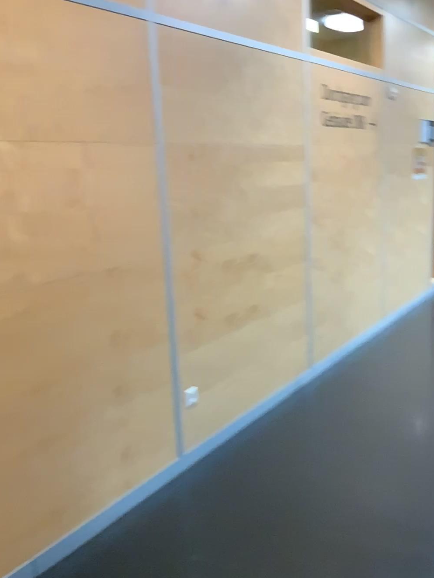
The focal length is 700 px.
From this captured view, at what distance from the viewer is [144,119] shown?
3.09 metres

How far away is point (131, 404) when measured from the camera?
3.09 meters

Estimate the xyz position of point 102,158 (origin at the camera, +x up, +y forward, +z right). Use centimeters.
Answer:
(52, 284, -46)

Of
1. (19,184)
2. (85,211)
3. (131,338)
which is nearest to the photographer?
(19,184)

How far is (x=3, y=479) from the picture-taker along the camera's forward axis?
95.4 inches

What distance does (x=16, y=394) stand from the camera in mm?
2474

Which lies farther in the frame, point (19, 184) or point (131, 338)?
point (131, 338)

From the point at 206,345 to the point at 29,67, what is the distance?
1691mm

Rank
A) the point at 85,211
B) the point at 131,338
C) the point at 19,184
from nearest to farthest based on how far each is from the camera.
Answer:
1. the point at 19,184
2. the point at 85,211
3. the point at 131,338

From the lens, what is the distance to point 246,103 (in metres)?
3.95

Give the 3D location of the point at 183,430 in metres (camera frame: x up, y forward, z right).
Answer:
(-0.71, 3.48, -0.17)

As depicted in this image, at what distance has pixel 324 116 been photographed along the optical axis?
16.5ft

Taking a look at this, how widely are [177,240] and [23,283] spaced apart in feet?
3.37

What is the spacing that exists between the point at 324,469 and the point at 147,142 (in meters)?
1.72

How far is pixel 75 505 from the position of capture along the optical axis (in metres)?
2.76

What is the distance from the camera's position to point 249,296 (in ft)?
13.3

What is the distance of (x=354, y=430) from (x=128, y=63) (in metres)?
2.18

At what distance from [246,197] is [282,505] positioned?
1782mm

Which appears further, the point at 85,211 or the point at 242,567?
the point at 85,211

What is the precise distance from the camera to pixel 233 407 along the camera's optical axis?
3.93 m

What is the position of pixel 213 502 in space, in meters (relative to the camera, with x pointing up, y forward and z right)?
(-0.93, 3.00, -0.02)

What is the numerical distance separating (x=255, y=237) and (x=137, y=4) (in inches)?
59.6
